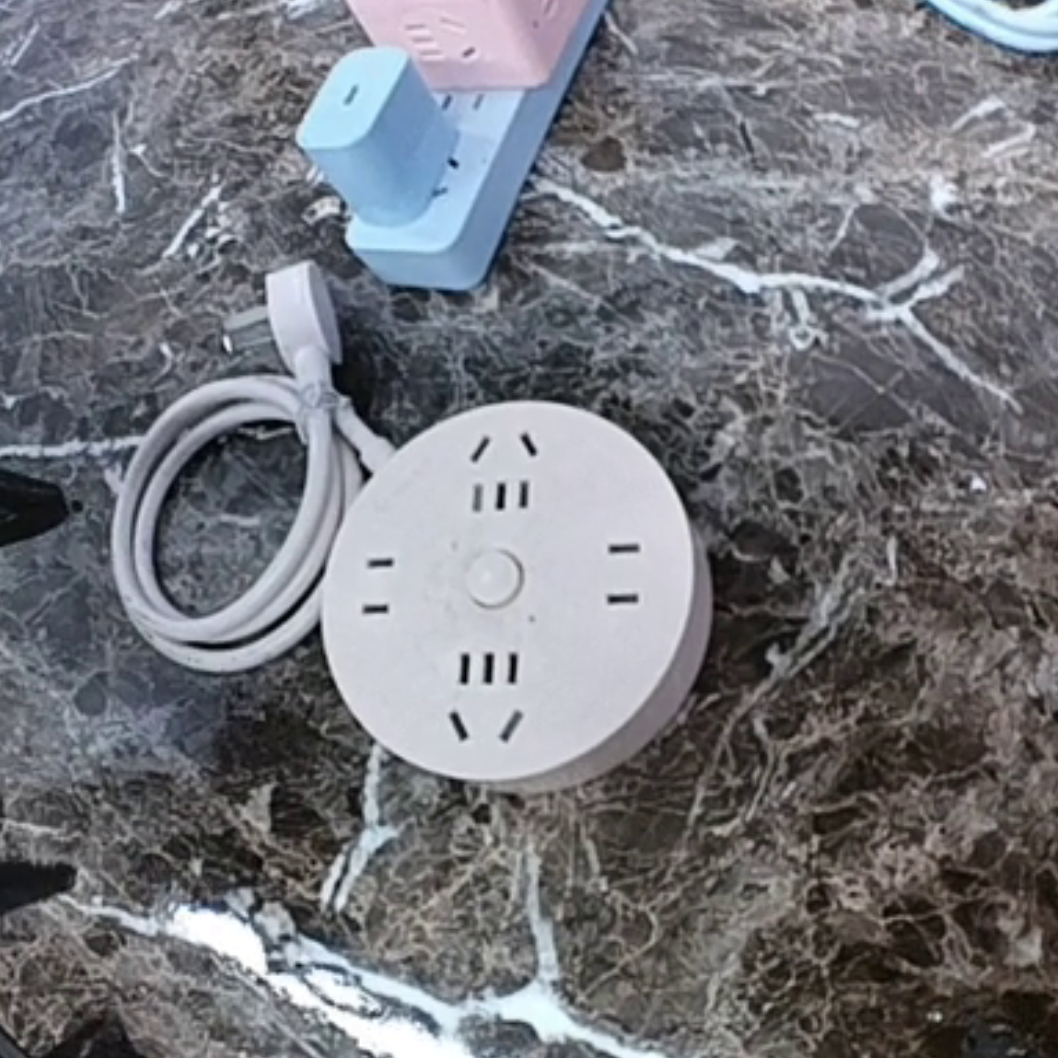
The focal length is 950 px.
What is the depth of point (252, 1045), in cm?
25.2
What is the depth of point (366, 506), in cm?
25.5
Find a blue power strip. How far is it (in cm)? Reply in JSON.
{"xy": [429, 169], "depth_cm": 27.8}
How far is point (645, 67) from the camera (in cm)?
31.0
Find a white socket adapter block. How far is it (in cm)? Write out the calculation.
Pixel: (515, 584)
Edges: (460, 778), (581, 414)
Size in pixels = √((581 − 460)² + (778 − 414)²) = 384 px
Physical size ≈ 9.7 cm
Depth = focal length × physical size ÷ size in pixels = 950 × 9.7 ÷ 384 = 24.0 cm
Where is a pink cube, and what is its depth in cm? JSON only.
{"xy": [484, 17], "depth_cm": 25.6}
